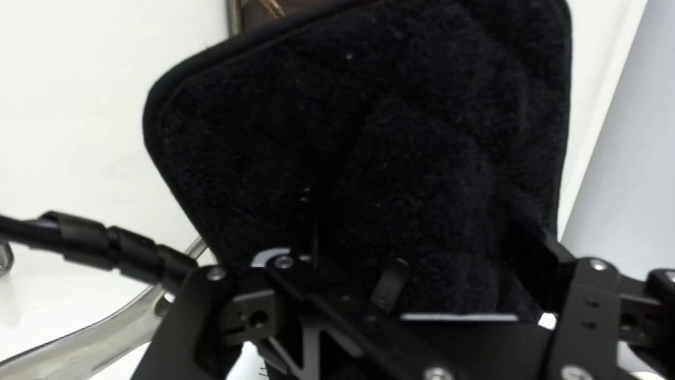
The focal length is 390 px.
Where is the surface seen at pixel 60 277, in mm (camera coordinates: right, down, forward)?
(-224, 69, 310)

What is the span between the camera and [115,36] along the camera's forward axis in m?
0.240

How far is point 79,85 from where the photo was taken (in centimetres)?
24.9

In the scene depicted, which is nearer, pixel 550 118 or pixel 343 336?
pixel 343 336

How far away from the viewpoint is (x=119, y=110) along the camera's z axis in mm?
261

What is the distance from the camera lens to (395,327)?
0.273 feet

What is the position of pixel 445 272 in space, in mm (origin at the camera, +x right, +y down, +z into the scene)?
(43, 33, 158)

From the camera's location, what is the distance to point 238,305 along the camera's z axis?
0.362 feet

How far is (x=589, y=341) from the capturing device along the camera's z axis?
7.9 cm

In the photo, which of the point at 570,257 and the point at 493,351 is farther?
the point at 570,257

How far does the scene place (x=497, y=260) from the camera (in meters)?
0.167

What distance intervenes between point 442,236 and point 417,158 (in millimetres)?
34

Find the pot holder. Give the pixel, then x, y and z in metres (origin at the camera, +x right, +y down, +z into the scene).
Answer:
(401, 127), at (0.021, -0.022, 0.133)

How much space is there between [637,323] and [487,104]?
81 millimetres

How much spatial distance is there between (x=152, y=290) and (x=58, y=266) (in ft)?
0.602

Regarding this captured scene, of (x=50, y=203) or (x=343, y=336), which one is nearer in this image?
(x=343, y=336)

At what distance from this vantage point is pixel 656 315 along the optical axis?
11.1 centimetres

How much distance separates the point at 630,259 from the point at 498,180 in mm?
350
